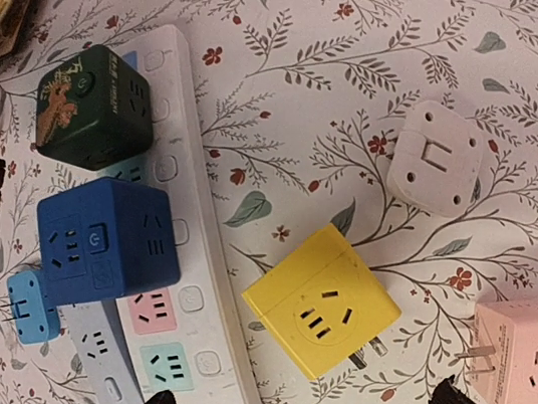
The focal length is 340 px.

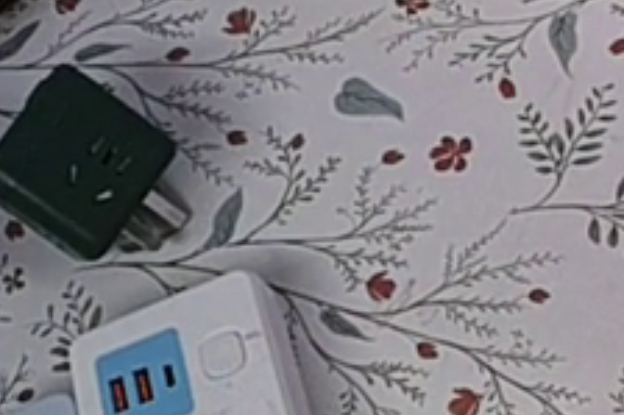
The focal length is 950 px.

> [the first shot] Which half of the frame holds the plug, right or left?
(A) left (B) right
(B) right
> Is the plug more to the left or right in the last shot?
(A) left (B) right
(A) left
